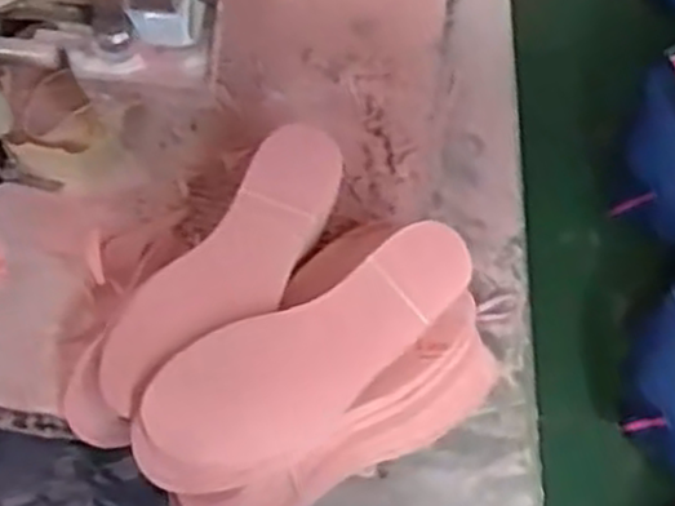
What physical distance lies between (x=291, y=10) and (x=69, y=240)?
9.35 inches

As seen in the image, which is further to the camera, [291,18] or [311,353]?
[291,18]

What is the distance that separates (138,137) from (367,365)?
24.9 cm

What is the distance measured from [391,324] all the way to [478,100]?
0.249 metres

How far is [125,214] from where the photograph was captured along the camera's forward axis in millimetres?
655

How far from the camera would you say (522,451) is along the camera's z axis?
63.6 cm

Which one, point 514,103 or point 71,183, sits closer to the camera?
point 71,183

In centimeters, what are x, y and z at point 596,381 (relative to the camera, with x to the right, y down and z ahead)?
(18.3, 9.1, 68.5)

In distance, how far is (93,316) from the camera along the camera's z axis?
630 millimetres

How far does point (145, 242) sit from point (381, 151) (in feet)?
0.583

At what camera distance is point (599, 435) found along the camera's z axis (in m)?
0.668

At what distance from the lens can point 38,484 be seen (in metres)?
0.602

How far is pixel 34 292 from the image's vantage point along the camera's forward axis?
24.65 inches

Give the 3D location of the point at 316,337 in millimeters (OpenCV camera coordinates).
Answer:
(-12, 49, 552)

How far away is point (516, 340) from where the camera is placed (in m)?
0.665

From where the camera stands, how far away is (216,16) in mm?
596

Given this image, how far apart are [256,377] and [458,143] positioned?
0.265 m

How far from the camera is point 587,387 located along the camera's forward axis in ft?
2.234

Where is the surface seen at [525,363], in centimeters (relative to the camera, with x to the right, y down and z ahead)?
(12.9, 7.6, 66.3)

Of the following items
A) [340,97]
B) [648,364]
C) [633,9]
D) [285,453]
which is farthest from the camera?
[633,9]

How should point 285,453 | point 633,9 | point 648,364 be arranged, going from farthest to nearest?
point 633,9
point 648,364
point 285,453

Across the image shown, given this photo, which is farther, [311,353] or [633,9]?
[633,9]

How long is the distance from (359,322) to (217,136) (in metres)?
0.211
